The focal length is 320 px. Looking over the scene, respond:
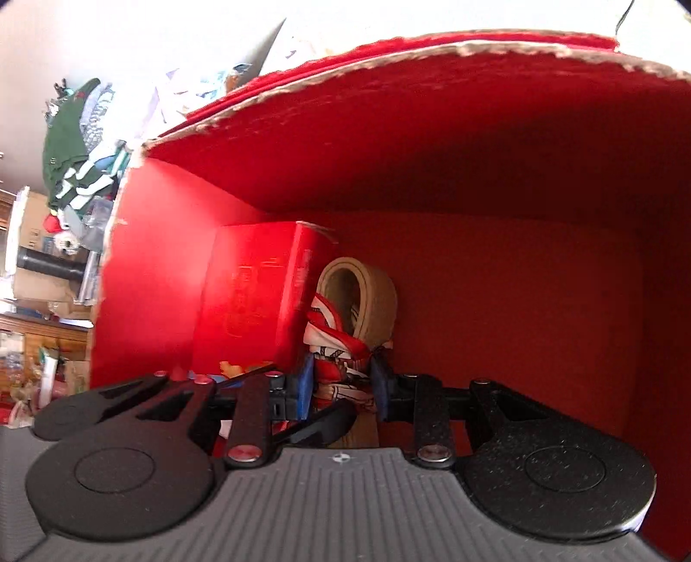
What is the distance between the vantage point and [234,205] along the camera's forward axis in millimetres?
249

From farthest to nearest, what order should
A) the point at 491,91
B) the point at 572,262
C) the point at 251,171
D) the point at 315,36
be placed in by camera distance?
the point at 315,36 > the point at 251,171 > the point at 572,262 > the point at 491,91

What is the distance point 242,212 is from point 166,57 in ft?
1.77

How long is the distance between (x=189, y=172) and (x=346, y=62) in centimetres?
15.8

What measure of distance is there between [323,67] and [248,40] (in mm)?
531

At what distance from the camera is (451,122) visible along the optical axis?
0.11 metres

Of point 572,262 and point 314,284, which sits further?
point 314,284

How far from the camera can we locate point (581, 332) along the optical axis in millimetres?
145

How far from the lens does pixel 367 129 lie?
0.424 feet

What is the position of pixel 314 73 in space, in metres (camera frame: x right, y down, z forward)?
(-0.010, -0.076, 0.100)

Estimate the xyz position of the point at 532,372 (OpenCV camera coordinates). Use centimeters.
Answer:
(10.8, 5.2, 15.5)

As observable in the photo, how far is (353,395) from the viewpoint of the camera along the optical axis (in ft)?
0.46

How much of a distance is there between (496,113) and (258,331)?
0.17 meters

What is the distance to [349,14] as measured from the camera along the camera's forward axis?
0.31 m

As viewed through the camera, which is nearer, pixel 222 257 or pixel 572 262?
pixel 572 262

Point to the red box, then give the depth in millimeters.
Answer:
(475,143), 119 millimeters

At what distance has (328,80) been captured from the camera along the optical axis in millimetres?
100

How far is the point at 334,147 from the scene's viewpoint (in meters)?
0.15
